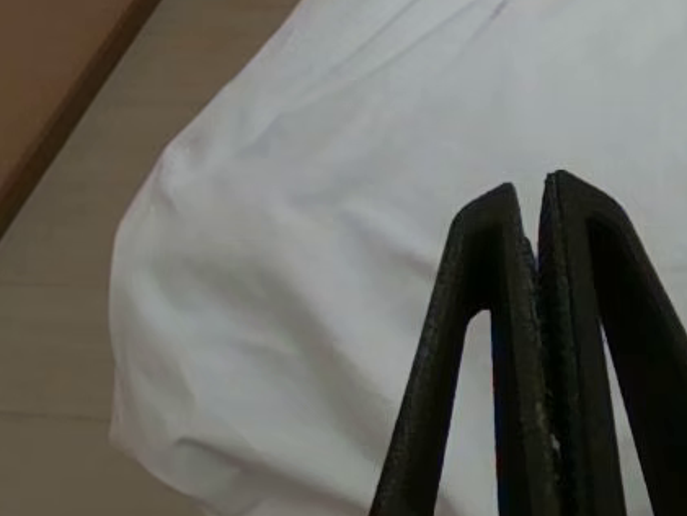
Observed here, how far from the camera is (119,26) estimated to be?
1823 millimetres

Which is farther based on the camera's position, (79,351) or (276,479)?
(79,351)

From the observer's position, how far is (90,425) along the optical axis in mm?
1195

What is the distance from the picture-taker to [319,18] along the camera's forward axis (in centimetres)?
53.2

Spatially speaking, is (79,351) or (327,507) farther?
(79,351)

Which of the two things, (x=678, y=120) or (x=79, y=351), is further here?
(x=79, y=351)

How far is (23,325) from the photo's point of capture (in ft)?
4.42

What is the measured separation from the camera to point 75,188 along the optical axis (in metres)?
1.57

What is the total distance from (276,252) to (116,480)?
0.73 m

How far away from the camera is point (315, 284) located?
1.504ft

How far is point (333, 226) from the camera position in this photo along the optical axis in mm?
462

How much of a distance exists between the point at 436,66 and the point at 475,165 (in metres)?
0.05

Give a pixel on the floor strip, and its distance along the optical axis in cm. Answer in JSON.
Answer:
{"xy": [46, 446], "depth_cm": 118.3}

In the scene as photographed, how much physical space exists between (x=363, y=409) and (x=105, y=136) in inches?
50.37

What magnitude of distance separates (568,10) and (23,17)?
1.21 m

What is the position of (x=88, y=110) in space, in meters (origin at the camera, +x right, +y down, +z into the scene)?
(-0.393, -0.234, 1.725)

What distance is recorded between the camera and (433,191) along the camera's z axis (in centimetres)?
45.8

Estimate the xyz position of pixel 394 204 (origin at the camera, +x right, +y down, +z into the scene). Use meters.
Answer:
(0.024, -0.023, 0.460)
